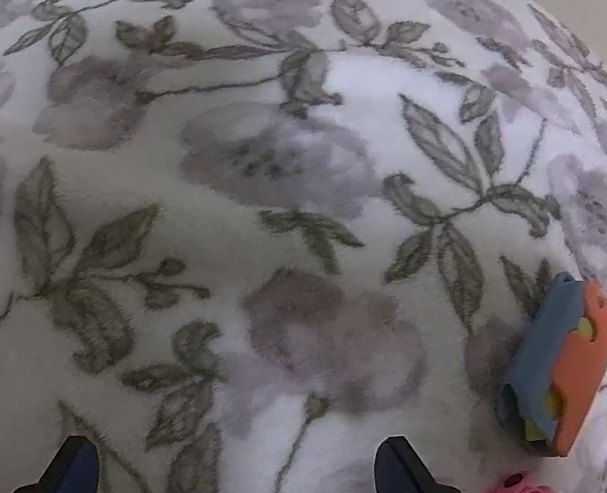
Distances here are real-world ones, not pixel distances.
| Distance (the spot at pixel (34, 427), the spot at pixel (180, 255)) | 3 inches. |
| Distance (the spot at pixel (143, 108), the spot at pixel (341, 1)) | 5 inches. |
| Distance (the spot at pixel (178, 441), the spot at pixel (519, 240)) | 6 inches. |
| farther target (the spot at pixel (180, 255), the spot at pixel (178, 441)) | The spot at pixel (180, 255). |
